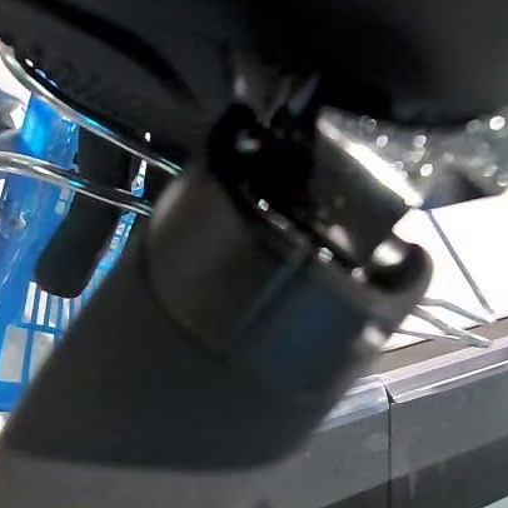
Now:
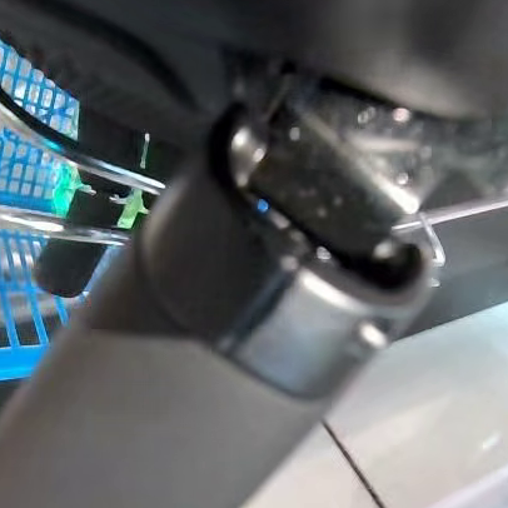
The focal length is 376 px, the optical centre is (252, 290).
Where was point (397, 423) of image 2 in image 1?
out of view
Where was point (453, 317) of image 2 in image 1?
out of view
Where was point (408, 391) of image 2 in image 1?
out of view
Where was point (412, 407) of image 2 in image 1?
out of view
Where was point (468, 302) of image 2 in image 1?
out of view
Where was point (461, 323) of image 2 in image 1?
out of view
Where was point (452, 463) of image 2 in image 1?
out of view
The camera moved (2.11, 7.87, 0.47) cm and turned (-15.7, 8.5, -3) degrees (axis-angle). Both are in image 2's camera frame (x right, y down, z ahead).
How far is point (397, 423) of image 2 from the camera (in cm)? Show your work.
Match in image 1: out of view, so can't triangulate
Estimated depth: about 68.9 cm
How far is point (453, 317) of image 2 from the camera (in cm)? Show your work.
Match in image 1: out of view, so can't triangulate
Estimated depth: about 90.6 cm
